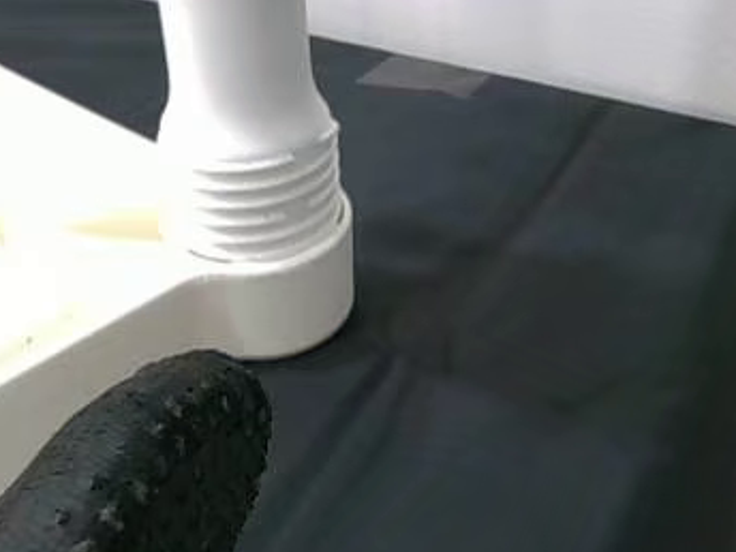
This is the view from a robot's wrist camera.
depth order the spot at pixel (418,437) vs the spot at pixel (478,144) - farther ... spot at pixel (478,144)
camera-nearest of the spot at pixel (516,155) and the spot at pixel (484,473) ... spot at pixel (484,473)
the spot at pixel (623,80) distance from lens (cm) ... 46.0
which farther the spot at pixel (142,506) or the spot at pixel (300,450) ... spot at pixel (300,450)
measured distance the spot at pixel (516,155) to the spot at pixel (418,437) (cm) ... 19.5
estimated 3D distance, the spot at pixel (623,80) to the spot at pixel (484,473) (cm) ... 27.9
